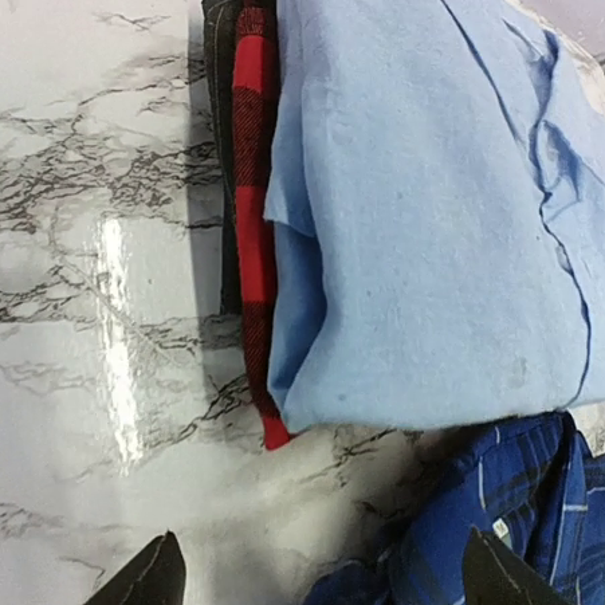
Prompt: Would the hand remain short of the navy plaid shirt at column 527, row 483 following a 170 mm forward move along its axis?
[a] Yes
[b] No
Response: b

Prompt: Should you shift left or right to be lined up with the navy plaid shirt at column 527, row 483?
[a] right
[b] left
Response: a

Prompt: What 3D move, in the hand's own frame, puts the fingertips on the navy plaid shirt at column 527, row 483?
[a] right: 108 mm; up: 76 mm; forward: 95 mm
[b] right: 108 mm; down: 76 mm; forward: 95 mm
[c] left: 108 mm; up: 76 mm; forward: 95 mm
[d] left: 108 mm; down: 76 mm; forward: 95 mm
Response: b

